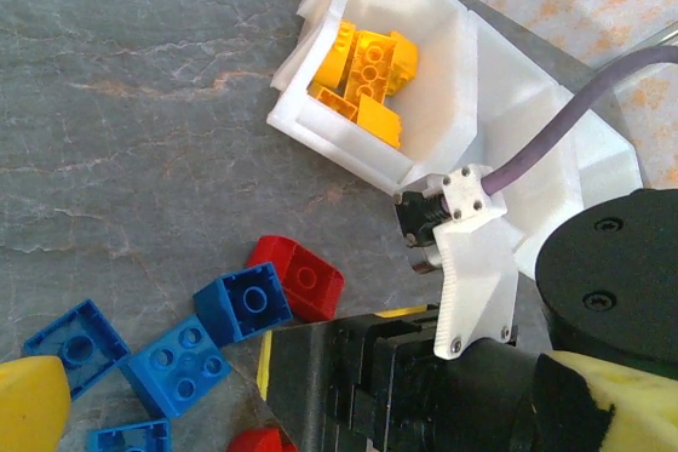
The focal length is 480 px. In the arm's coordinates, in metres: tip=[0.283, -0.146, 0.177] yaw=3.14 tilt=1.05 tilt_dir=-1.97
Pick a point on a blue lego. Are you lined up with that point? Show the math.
Blue lego: pixel (87, 345)
Where the gripper would land if lowered vertically: (101, 418)
Error right in the image ≈ -0.015 m
Error up in the image ≈ 0.028 m
Image right, in the arm's axes = (cos(yaw), sin(yaw)) = (cos(3.14), sin(3.14)) = (-1.000, 0.002)
Image up, in the arm's axes = (-sin(yaw), cos(yaw)) = (-0.002, -1.000)
Move = error right × image right + error up × image up = -0.015 × (-1.000, 0.002) + 0.028 × (-0.002, -1.000) = (0.015, -0.028) m
New position = tip + move = (0.283, -0.146) + (0.015, -0.028) = (0.298, -0.174) m
Length of the move = √(0.015² + (-0.028)²) = 0.032 m
Lined up (within 0.02 m)? 0.032 ≥ 0.02, so no
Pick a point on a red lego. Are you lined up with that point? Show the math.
Red lego: pixel (311, 282)
Where the gripper would land if lowered vertically: (101, 418)
Error right in the image ≈ 0.104 m
Error up in the image ≈ 0.075 m
Image right, in the arm's axes = (cos(yaw), sin(yaw)) = (cos(3.14), sin(3.14)) = (-1.000, 0.002)
Image up, in the arm's axes = (-sin(yaw), cos(yaw)) = (-0.002, -1.000)
Move = error right × image right + error up × image up = 0.104 × (-1.000, 0.002) + 0.075 × (-0.002, -1.000) = (-0.104, -0.075) m
New position = tip + move = (0.283, -0.146) + (-0.104, -0.075) = (0.179, -0.221) m
Length of the move = √((-0.104)² + (-0.075)²) = 0.128 m
Lined up (within 0.02 m)? 0.128 ≥ 0.02, so no
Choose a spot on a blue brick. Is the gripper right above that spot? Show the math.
Blue brick: pixel (243, 303)
Where the gripper would land if lowered vertically: (101, 418)
Error right in the image ≈ 0.051 m
Error up in the image ≈ 0.051 m
Image right, in the arm's axes = (cos(yaw), sin(yaw)) = (cos(3.14), sin(3.14)) = (-1.000, 0.002)
Image up, in the arm's axes = (-sin(yaw), cos(yaw)) = (-0.002, -1.000)
Move = error right × image right + error up × image up = 0.051 × (-1.000, 0.002) + 0.051 × (-0.002, -1.000) = (-0.051, -0.051) m
New position = tip + move = (0.283, -0.146) + (-0.051, -0.051) = (0.232, -0.197) m
Length of the move = √((-0.051)² + (-0.051)²) = 0.072 m
Lined up (within 0.02 m)? 0.072 ≥ 0.02, so no
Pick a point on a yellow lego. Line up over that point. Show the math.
Yellow lego: pixel (375, 119)
Where the gripper would land if lowered vertically: (101, 418)
Error right in the image ≈ 0.153 m
Error up in the image ≈ 0.203 m
Image right, in the arm's axes = (cos(yaw), sin(yaw)) = (cos(3.14), sin(3.14)) = (-1.000, 0.002)
Image up, in the arm's axes = (-sin(yaw), cos(yaw)) = (-0.002, -1.000)
Move = error right × image right + error up × image up = 0.153 × (-1.000, 0.002) + 0.203 × (-0.002, -1.000) = (-0.153, -0.203) m
New position = tip + move = (0.283, -0.146) + (-0.153, -0.203) = (0.130, -0.349) m
Length of the move = √((-0.153)² + (-0.203)²) = 0.254 m
Already lined up (within 0.02 m)? 0.254 ≥ 0.02, so no
